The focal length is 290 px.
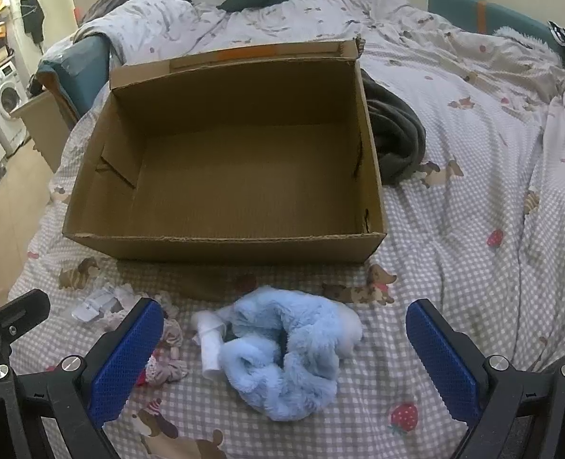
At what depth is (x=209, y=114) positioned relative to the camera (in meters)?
0.323

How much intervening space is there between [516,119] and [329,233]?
1.463 feet

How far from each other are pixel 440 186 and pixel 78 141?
0.641m

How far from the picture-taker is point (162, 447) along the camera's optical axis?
0.528 ft

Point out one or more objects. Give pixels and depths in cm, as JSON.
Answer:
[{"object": "dark garment", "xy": [398, 132], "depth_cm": 30.6}, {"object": "white roll", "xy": [208, 341], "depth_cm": 19.5}]

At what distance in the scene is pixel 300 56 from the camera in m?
0.391

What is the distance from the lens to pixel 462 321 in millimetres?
201

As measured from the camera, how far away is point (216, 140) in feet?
1.137

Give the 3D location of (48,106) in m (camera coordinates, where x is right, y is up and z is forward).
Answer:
(-0.746, 0.380, 0.640)

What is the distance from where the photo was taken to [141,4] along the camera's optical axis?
0.762 metres

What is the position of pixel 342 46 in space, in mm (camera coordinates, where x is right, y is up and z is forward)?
(89, 271, 365)

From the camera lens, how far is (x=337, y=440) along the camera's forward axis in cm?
15.8

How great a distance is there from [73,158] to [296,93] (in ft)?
1.429

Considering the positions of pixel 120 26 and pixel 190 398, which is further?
pixel 120 26

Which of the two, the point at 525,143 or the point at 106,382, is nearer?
the point at 106,382

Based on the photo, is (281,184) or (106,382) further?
(281,184)

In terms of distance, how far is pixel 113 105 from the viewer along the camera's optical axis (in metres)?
0.276

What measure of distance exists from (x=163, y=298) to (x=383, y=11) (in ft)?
4.575
